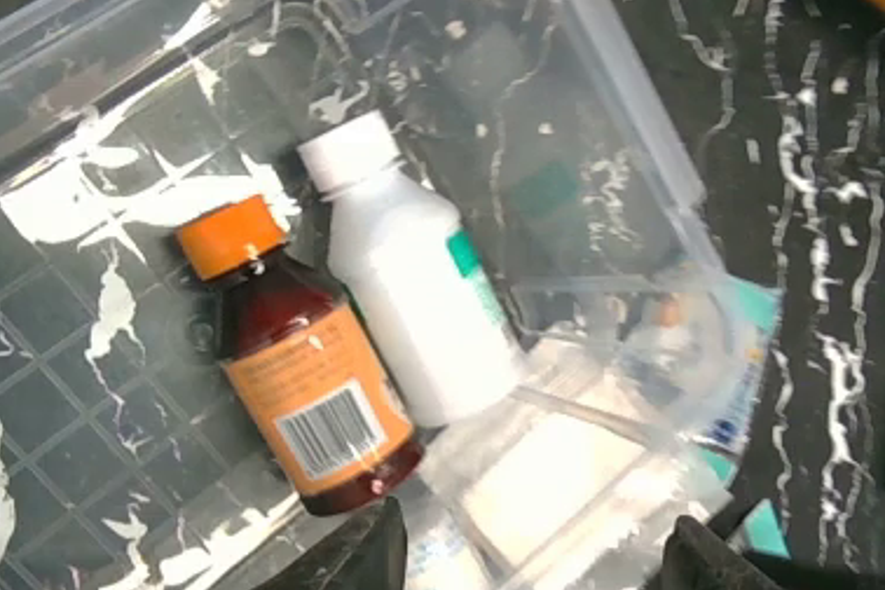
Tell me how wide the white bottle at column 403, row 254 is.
4.0cm
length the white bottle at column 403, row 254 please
9.8cm
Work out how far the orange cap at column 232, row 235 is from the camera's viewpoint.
26.7cm
